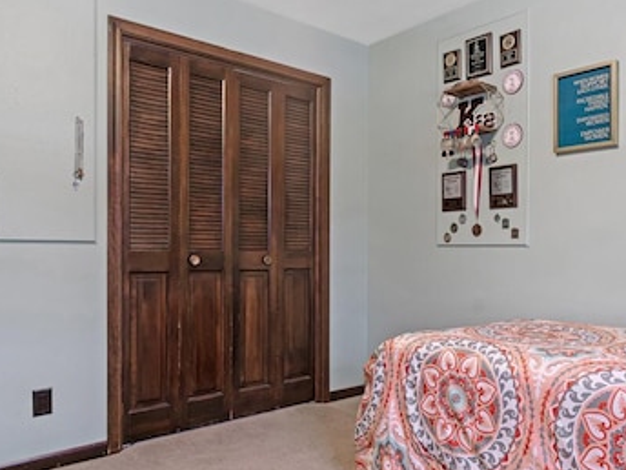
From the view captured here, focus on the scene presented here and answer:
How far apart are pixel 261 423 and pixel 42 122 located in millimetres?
1902

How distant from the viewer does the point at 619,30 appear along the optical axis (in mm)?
2505

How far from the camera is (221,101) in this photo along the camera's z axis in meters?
3.38

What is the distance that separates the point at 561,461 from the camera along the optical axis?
4.98 ft

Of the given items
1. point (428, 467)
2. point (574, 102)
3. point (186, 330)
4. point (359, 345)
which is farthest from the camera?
point (359, 345)

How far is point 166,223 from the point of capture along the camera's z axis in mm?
3170

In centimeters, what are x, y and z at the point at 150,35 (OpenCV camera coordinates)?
(-81, -101, 312)

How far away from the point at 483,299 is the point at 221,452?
1.62m

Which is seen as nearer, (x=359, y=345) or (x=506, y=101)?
(x=506, y=101)

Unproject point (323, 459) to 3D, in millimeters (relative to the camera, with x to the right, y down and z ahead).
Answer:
(58, 1072, 2647)

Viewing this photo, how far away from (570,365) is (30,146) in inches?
97.4

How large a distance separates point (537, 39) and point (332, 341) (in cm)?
223

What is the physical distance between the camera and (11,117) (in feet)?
9.00

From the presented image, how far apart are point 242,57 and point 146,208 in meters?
1.06

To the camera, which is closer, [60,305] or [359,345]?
[60,305]

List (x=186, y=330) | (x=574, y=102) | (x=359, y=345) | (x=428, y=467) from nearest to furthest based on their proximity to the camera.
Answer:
(x=428, y=467) → (x=574, y=102) → (x=186, y=330) → (x=359, y=345)

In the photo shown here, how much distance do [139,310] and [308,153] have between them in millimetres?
1425

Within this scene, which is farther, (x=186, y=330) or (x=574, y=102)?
(x=186, y=330)

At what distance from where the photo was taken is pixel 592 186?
260cm

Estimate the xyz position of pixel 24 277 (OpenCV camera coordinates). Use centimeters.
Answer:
(-126, 20, 275)

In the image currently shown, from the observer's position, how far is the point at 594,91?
2.60 metres

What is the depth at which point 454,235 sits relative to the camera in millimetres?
3296

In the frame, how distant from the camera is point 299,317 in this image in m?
3.69
